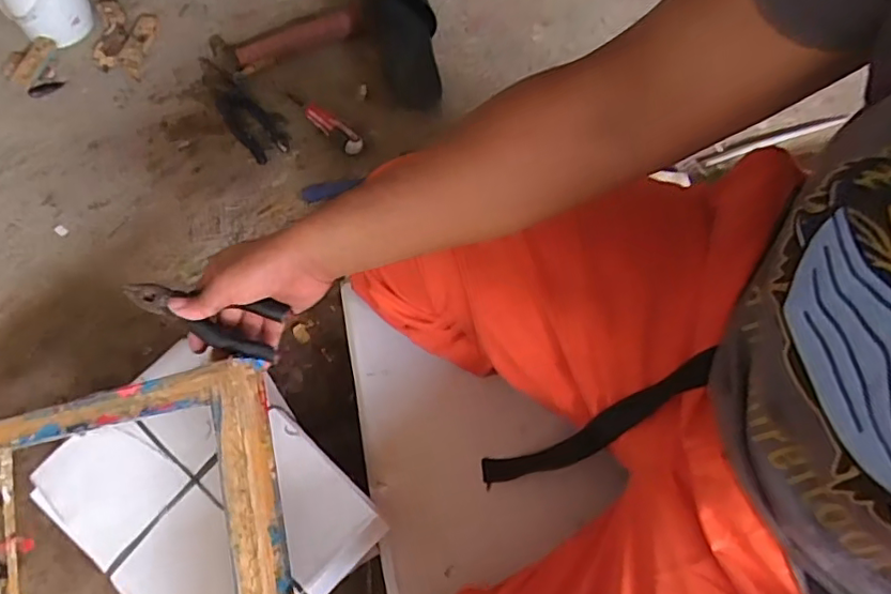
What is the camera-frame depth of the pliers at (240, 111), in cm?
91.6
